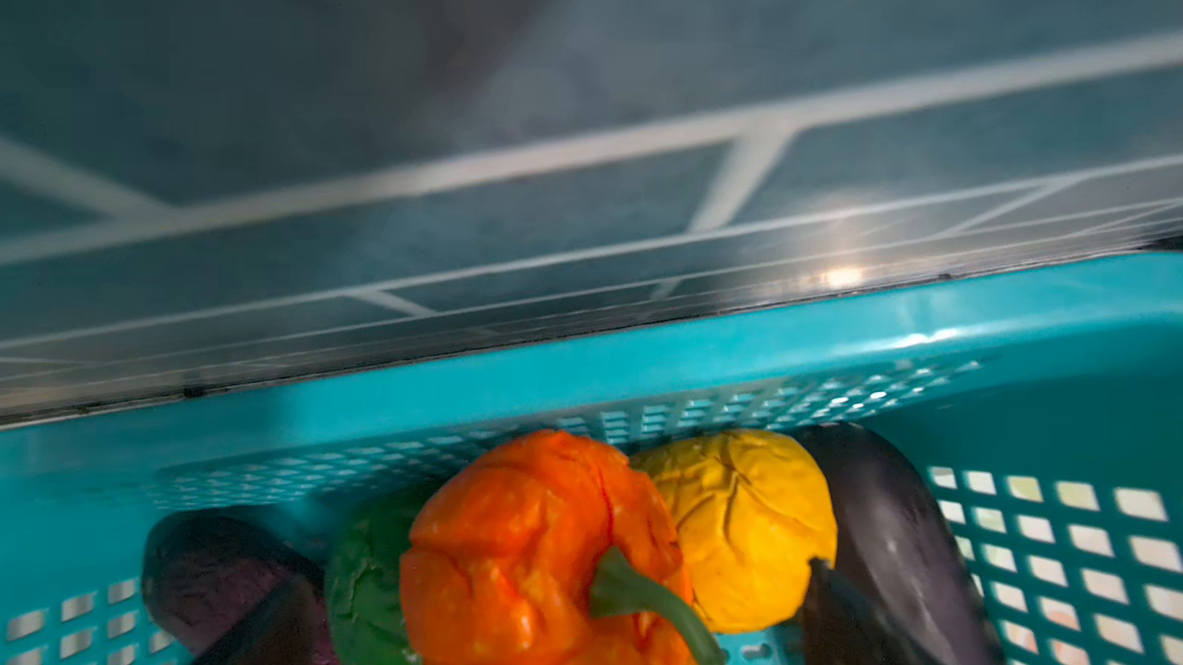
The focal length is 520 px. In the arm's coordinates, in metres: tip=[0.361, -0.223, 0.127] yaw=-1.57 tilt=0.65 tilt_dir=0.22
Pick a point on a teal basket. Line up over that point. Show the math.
Teal basket: at (1071, 391)
Going straight down, the gripper lands at: (550, 581)
Offset right in the picture ≈ 0.127 m
Offset up in the picture ≈ 0.035 m
Picture right, in the arm's axes = (cos(yaw), sin(yaw)) = (cos(-1.57), sin(-1.57)) = (0.001, -1.000)
Picture up, in the arm's axes = (-sin(yaw), cos(yaw)) = (1.000, 0.001)
Move = offset right × picture right + offset up × picture up = 0.127 × (0.001, -1.000) + 0.035 × (1.000, 0.001) = (0.035, -0.127) m
New position = tip + move = (0.361, -0.223) + (0.035, -0.127) = (0.396, -0.350) m
Distance to move = √(0.035² + (-0.127)²) = 0.132 m
Lined up before moving (within 0.02 m)? 0.132 ≥ 0.02, so no
